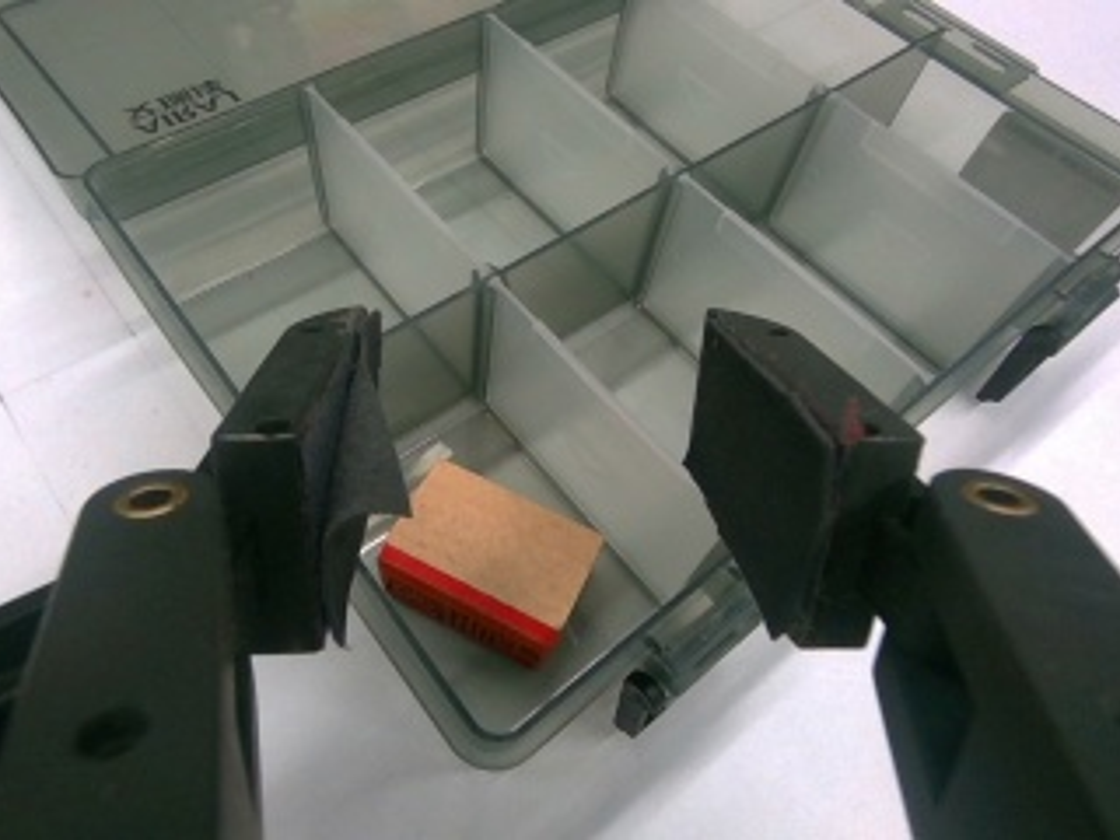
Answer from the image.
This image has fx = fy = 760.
| width (the small wooden block at x=488, y=558) | 0.03 m |
| camera depth of the small wooden block at x=488, y=558 | 0.14 m |
